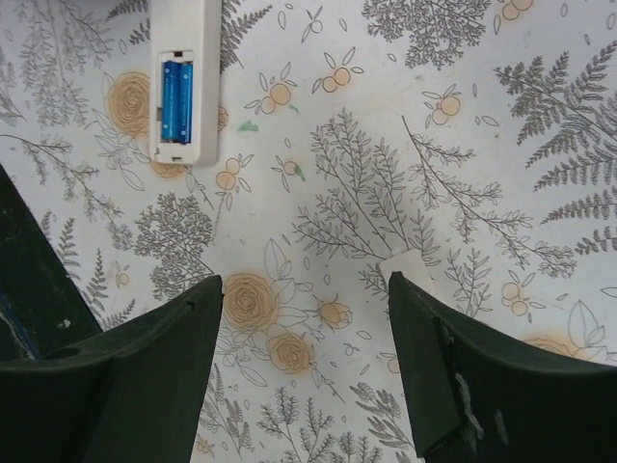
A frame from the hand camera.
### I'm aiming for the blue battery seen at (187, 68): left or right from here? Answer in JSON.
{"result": "left"}

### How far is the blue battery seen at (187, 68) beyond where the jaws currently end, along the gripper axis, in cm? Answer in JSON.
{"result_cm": 12.5}

